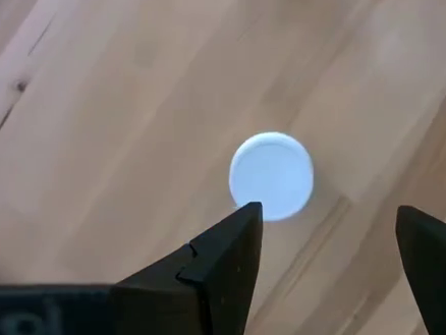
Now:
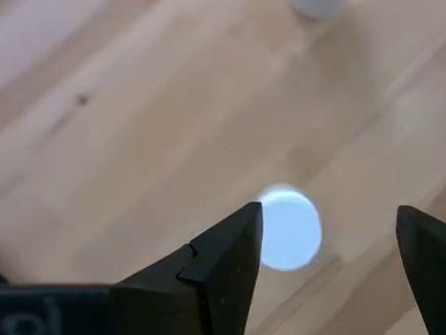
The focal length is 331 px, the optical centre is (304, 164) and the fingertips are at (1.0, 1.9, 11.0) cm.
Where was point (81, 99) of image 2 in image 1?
[19, 85]
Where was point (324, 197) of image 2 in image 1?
[312, 136]
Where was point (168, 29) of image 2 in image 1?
out of view
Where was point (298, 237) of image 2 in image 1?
[287, 184]
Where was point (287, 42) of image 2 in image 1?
out of view
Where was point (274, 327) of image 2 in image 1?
[289, 287]
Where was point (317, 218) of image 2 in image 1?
[308, 160]
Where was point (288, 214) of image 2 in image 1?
[275, 161]
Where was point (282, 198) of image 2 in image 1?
[265, 144]
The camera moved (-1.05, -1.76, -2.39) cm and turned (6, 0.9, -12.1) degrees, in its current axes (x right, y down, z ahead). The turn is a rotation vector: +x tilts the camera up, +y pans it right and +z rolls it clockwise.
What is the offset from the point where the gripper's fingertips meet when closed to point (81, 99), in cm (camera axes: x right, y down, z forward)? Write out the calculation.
Same point in image 1: (19, 85)
Lens distortion: small
Corrected for the turn = (19, 85) rotated by (-6, -0.9, 12.1) degrees = (37, 63)
Parallax in x = 37 - 81 = -44 px
Pixels from centre = 37 - 304 = -267 px
Depth = (focal length * move right - pixels from centre * move ahead) / parallax = (331 * (-1.05) - (-267) * (-2.39)) / (-44) = (-347.55 - 638.13) / (-44) = -985.68 / (-44) = 22.4 cm
Right of the camera ~ -15.3 cm
Down from the camera ~ -4.5 cm
From the fingertips = (right, down, depth) - fingertips = (-15.3, -4.5, 22.4) - (1.0, 1.9, 11.0) = (-16.3, -6.4, 11.4) cm
Is that point where the fingertips would close? no
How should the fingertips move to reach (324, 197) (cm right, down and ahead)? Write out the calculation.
Same point in image 1: (312, 136)
Lens distortion: small
Corrected for the turn = (312, 136) rotated by (-6, -0.9, 12.1) degrees = (309, 172)
Parallax in y = 172 - 197 = -25 px
Pixels from centre = 172 - 164 = 8 px
Depth = (focal length * move down - pixels from centre * move ahead) / parallax = (331 * (-1.76) - 8 * (-2.39)) / (-25) = (-582.56 - (-19.12)) / (-25) = -563.44 / (-25) = 22.5 cm
Right of the camera = (x - centre x) * depth / focal length = (324 - 304) * 22.5 / 331 = 1.4 cm
Down from the camera = (y - centre y) * depth / focal length = (197 - 164) * 22.5 / 331 = 2.2 cm
From the fingertips = (right, down, depth) - fingertips = (1.4, 2.2, 22.5) - (1.0, 1.9, 11.0) = (0.4, 0.3, 11.5) cm
Is that point where the fingertips would close? no
